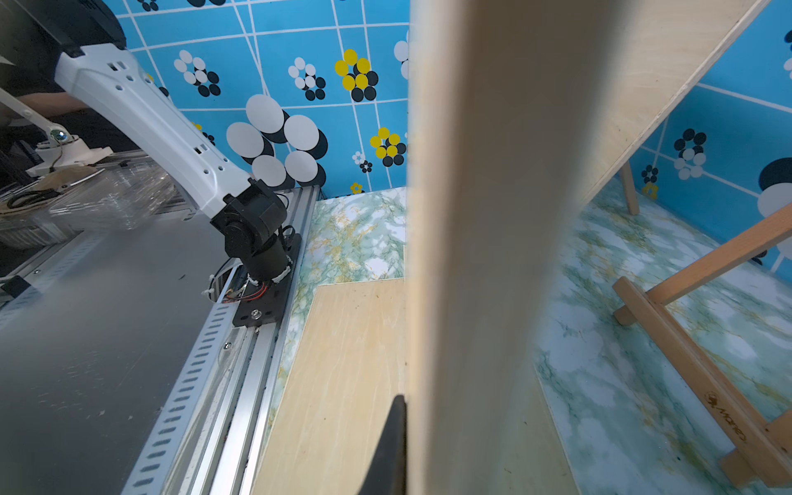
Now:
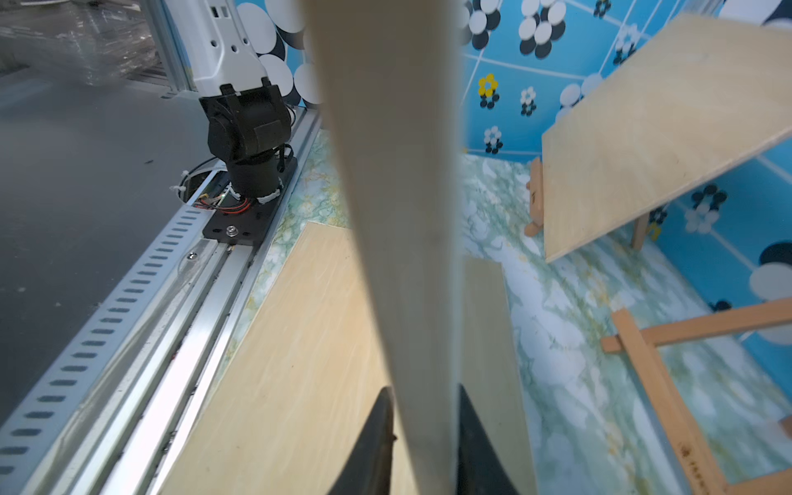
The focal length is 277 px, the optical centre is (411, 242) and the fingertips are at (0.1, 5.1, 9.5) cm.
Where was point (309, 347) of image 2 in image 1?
[336, 395]
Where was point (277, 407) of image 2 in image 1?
[317, 456]
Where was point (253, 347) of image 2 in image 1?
[289, 411]
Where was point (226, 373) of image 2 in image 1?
[270, 440]
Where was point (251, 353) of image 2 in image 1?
[288, 416]
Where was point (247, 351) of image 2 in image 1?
[284, 415]
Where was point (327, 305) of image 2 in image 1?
[346, 353]
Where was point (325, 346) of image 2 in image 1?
[350, 391]
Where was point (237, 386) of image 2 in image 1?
[281, 447]
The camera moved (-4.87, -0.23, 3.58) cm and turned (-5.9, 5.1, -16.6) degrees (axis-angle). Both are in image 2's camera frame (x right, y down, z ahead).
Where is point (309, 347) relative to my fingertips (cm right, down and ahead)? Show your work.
Match in image 1: (336, 395)
Lens distortion: small, but non-square pixels can throw off triangulation
Depth by eye: about 28.4 cm
Right of the camera: about -10.5 cm
Down from the camera: about 10.1 cm
Offset = (right, down, depth) - fingertips = (-10.5, 10.1, 28.4) - (0.1, 5.1, 9.5) = (-10.6, 5.0, 18.9) cm
If I closed now, would that point be between the fingertips? no
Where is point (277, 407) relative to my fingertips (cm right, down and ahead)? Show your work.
Match in image 1: (317, 456)
Lens distortion: small, but non-square pixels can throw off triangulation
Depth by eye: about 24.4 cm
Right of the camera: about -11.9 cm
Down from the camera: about 13.7 cm
Offset = (right, down, depth) - fingertips = (-11.9, 13.7, 24.4) - (0.1, 5.1, 9.5) = (-12.0, 8.6, 14.9) cm
If I closed now, would that point be between the fingertips? no
